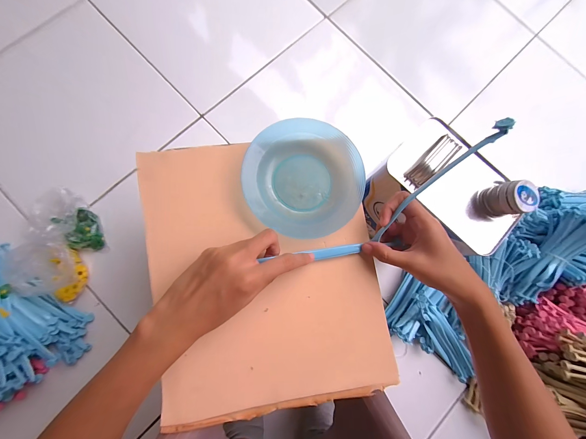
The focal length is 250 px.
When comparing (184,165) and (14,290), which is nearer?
(184,165)

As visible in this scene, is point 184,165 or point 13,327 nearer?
point 184,165

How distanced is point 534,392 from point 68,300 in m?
0.663

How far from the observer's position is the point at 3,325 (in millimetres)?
384

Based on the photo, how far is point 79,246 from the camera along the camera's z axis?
0.464 meters

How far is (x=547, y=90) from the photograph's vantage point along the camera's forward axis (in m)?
0.704

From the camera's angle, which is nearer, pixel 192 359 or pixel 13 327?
pixel 192 359

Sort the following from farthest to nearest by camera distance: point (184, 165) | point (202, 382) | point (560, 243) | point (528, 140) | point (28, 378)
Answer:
point (528, 140) → point (560, 243) → point (28, 378) → point (184, 165) → point (202, 382)

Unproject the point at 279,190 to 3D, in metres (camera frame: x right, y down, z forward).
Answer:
(-0.016, -0.034, 0.285)

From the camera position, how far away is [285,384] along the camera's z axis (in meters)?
0.254

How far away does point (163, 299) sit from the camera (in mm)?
218

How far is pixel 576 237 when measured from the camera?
1.422 ft

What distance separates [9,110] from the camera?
1.762 ft

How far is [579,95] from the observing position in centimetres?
65.1

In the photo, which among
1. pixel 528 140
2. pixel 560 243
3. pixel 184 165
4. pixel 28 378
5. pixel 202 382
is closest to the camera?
pixel 202 382

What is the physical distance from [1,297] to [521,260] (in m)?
0.894

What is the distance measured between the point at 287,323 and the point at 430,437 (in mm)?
440

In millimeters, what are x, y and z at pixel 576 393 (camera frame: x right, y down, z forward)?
(462, 284, 402)

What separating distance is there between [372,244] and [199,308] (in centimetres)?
18.0

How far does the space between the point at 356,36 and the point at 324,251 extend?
2.374 metres

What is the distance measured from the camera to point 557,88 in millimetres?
686

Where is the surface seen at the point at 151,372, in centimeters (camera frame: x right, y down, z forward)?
(-11.6, 12.6, 20.3)

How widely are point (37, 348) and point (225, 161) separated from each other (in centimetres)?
45.6
